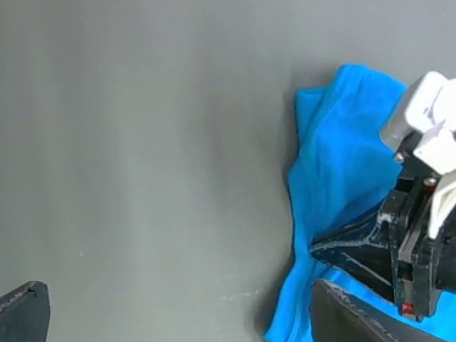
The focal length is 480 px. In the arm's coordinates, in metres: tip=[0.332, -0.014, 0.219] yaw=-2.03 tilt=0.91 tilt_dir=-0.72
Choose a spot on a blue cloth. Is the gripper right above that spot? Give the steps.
Blue cloth: at (343, 172)
Spot straight below the gripper: (94, 257)
Gap right in the image ≈ 0.195 m
Gap up in the image ≈ 0.065 m
Image right, in the arm's axes = (cos(yaw), sin(yaw)) = (cos(-2.03), sin(-2.03)) = (-0.443, -0.896)
Image up, in the arm's axes = (-sin(yaw), cos(yaw)) = (0.896, -0.443)
Move = gap right × image right + gap up × image up = 0.195 × (-0.443, -0.896) + 0.065 × (0.896, -0.443) = (-0.028, -0.204) m
New position = tip + move = (0.332, -0.014) + (-0.028, -0.204) = (0.304, -0.218) m
Distance to move = √((-0.028)² + (-0.204)²) = 0.206 m
Lined up (within 0.02 m)? 0.206 ≥ 0.02, so no
